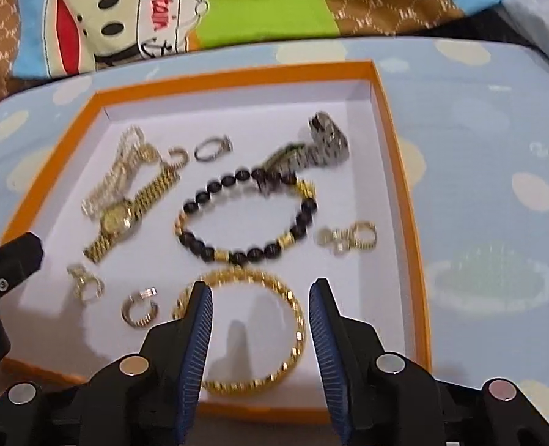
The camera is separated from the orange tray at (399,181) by 16.9 cm.
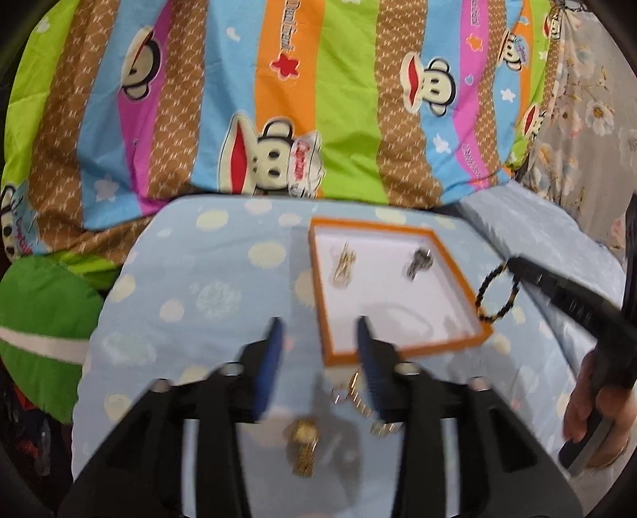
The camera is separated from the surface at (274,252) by 32.1 cm.
